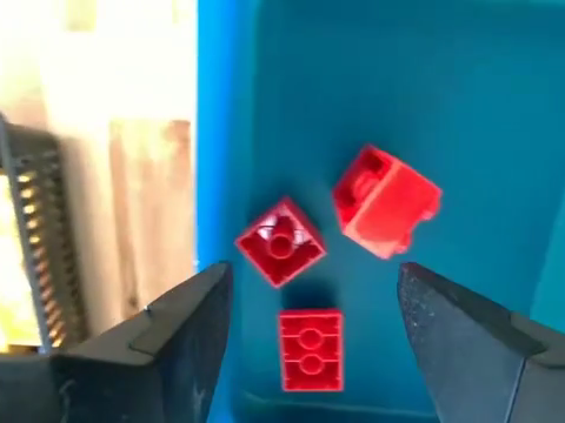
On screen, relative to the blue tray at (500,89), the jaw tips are lower.
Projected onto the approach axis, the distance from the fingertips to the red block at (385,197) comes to 3 cm.
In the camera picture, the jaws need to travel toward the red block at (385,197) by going up.
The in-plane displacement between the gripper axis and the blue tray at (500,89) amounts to 9 cm to the right and 5 cm up.
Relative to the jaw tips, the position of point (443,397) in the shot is lower.
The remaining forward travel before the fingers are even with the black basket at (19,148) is 6 cm.
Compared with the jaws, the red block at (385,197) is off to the right.
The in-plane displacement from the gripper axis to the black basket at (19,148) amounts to 12 cm to the left and 3 cm up.
